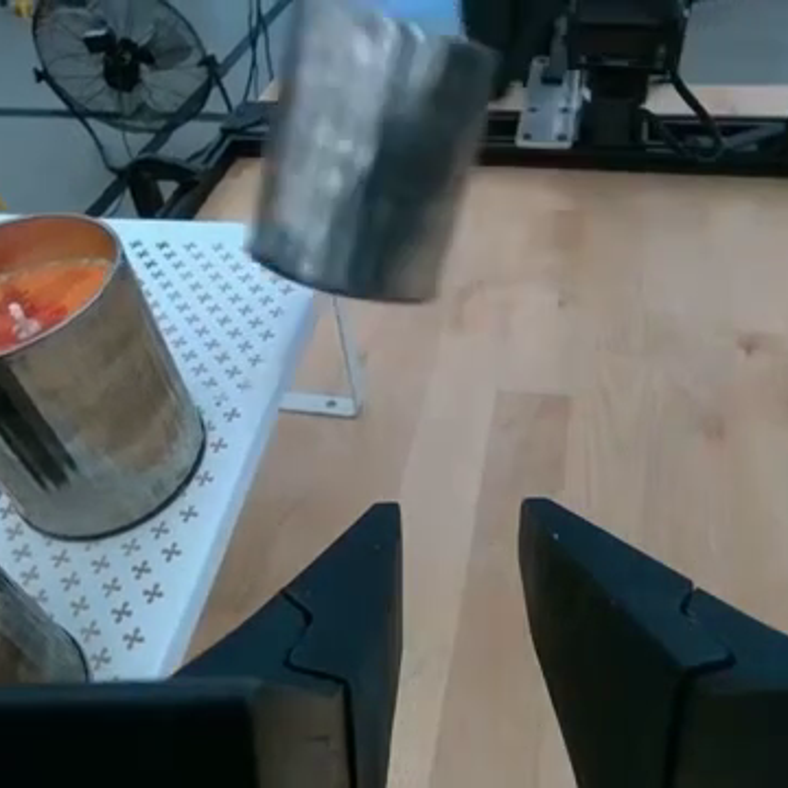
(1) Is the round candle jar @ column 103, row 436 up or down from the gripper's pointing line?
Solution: down
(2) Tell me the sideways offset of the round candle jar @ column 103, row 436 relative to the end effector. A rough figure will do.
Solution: 10 centimeters to the left
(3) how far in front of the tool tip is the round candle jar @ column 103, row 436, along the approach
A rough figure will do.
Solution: 11 centimeters
